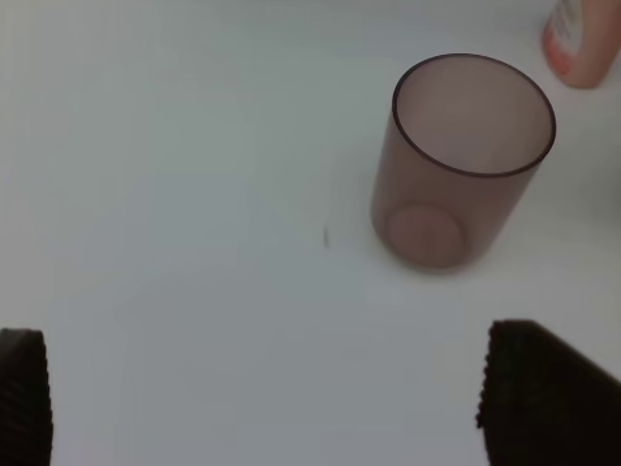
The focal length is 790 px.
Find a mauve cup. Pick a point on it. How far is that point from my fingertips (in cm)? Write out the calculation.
Where the fingertips would meet: pixel (265, 351), depth ≈ 12.4 cm
Mauve cup: pixel (469, 137), depth ≈ 37.7 cm
Ahead = object depth − fingertip depth = 37.7 − 12.4 = 25.3 cm
Right of the fingertips ≈ 10.4 cm
Down from the fingertips ≈ -4.1 cm
Distance = √(ahead² + right² + down²) = √(25.3² + 10.4² + (-4.1)²) = 27.7 cm
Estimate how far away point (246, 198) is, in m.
0.429
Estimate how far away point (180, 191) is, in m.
0.432
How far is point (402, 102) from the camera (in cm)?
35.2
